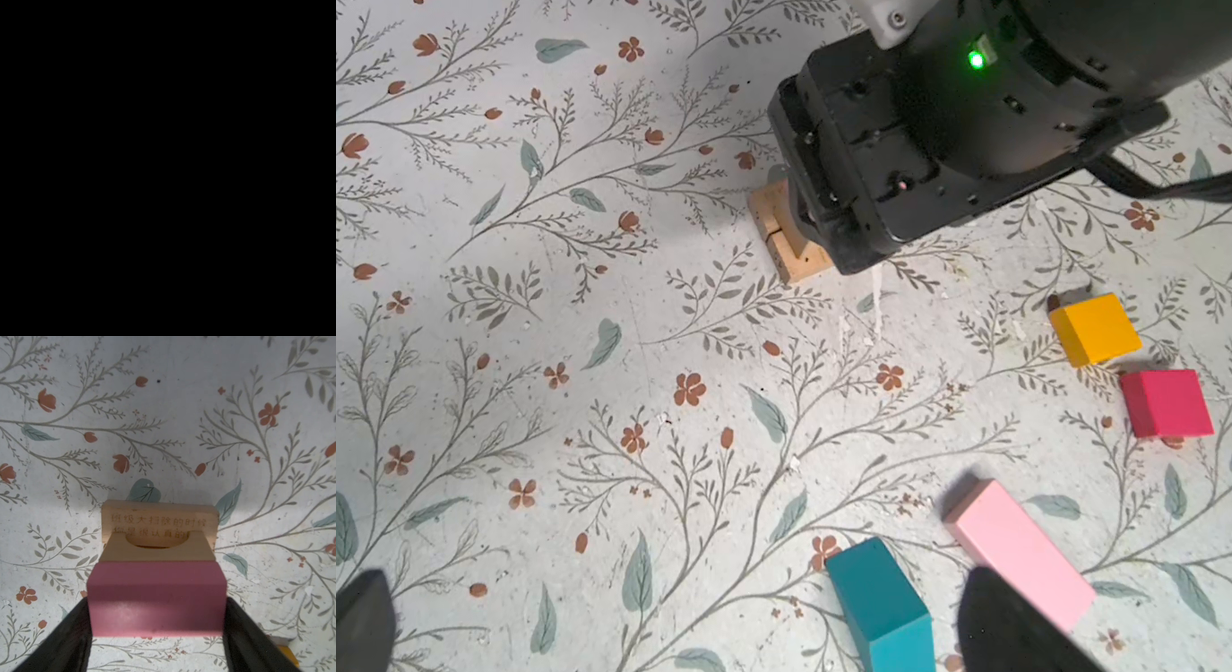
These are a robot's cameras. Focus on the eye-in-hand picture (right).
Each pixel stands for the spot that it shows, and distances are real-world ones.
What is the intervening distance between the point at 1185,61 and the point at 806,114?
0.106 meters

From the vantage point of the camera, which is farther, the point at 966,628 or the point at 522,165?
the point at 522,165

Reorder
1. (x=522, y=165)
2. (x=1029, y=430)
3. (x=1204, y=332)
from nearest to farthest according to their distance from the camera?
(x=522, y=165), (x=1029, y=430), (x=1204, y=332)

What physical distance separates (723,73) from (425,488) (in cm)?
27.3

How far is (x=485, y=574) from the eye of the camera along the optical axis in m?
0.273

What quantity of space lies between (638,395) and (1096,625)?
9.27 inches

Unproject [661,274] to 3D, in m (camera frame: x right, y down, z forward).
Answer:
(-0.068, -0.031, 0.322)

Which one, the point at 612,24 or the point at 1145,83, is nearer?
the point at 1145,83

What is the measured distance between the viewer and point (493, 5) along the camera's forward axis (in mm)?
339

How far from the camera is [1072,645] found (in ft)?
0.292

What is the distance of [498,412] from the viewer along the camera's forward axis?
288mm

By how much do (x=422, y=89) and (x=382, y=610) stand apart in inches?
12.95

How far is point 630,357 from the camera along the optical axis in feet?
1.012

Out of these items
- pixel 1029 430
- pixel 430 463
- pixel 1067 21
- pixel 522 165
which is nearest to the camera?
pixel 1067 21

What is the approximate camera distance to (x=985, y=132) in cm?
17.8

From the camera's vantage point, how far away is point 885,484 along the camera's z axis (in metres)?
0.321

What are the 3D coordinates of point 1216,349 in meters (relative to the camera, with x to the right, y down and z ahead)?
(0.227, 0.003, 0.376)

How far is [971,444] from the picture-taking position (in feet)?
1.100

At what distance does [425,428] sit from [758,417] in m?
0.166

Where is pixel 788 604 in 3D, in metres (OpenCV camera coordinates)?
(-0.002, 0.114, 0.299)

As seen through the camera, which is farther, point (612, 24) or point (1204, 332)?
point (1204, 332)

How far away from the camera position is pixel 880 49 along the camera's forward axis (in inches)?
7.78

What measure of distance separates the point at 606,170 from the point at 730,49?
0.110 meters
